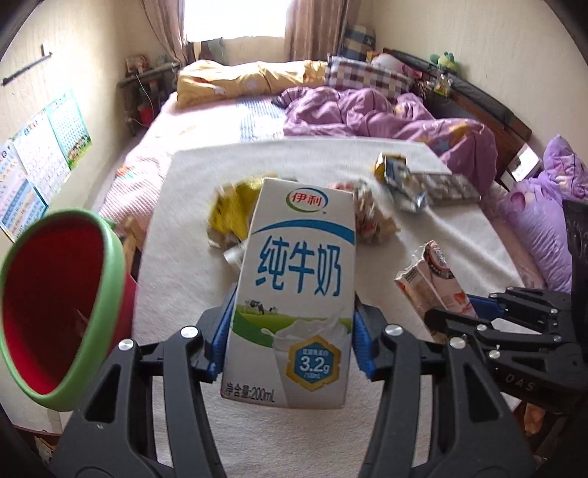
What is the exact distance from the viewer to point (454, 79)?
41.24 inches

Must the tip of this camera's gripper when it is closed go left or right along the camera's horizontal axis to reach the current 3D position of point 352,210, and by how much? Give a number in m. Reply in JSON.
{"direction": "right", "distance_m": 0.032}

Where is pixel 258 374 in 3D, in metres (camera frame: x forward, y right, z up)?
(0.077, -0.013, -0.057)

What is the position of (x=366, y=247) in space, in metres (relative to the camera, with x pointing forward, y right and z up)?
(0.252, 0.086, -0.020)

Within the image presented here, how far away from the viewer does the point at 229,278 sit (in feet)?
0.711

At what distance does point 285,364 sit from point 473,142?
970mm

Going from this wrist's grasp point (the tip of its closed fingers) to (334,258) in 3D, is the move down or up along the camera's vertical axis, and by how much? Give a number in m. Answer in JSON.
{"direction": "up", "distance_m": 0.022}

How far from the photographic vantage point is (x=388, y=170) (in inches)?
11.32

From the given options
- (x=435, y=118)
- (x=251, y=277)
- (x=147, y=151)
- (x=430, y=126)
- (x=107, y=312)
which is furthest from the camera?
(x=435, y=118)

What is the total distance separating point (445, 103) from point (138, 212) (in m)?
1.936

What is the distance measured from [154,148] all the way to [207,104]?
1.963 feet

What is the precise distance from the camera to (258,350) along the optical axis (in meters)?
0.081

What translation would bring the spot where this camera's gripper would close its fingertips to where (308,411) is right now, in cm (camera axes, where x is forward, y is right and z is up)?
(1.2, 1.3, -11.4)

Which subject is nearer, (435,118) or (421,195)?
(421,195)

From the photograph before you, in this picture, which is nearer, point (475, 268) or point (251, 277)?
point (251, 277)

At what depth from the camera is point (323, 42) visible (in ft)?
6.517

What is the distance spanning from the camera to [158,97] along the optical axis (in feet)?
6.417

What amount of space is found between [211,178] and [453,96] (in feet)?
5.795

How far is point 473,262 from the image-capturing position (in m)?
0.241

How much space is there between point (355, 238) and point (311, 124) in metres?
1.061

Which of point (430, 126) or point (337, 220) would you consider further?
point (430, 126)

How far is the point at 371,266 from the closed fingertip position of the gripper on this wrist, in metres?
0.137

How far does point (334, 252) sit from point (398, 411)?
0.074m

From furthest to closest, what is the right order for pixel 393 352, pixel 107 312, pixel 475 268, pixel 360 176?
pixel 360 176 > pixel 475 268 > pixel 107 312 > pixel 393 352

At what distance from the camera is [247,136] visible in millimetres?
1047

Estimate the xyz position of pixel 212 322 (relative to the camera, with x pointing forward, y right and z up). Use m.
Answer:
(0.085, -0.033, -0.038)

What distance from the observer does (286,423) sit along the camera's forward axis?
0.441 ft
